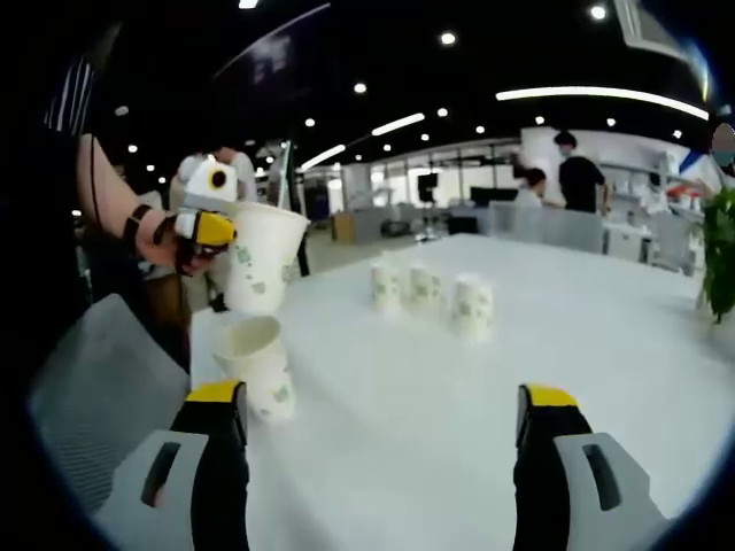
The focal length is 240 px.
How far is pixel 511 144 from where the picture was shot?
426.4cm

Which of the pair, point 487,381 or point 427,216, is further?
point 427,216

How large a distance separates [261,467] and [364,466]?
9.3 cm

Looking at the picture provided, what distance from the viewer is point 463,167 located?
16.819 ft

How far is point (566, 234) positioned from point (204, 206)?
1.183m

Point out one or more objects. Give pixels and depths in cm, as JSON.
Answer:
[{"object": "open cup", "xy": [257, 365], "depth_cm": 17.1}]

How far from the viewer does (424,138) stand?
5017 millimetres

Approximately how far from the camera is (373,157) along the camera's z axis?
17.843ft

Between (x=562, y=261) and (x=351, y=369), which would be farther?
(x=562, y=261)

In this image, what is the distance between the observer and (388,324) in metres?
0.396

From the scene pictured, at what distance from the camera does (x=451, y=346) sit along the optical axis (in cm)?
31.8

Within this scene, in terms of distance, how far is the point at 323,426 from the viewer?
0.201m

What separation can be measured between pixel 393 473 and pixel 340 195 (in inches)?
232.13

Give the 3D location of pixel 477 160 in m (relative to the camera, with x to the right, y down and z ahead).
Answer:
(2.259, -2.786, 4.914)

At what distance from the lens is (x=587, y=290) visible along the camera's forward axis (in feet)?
1.355

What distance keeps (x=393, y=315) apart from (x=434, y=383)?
187mm

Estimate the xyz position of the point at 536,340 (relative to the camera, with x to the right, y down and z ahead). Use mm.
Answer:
(227, 90, 294)

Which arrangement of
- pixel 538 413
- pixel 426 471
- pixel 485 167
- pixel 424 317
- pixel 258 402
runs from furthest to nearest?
pixel 485 167
pixel 424 317
pixel 258 402
pixel 426 471
pixel 538 413
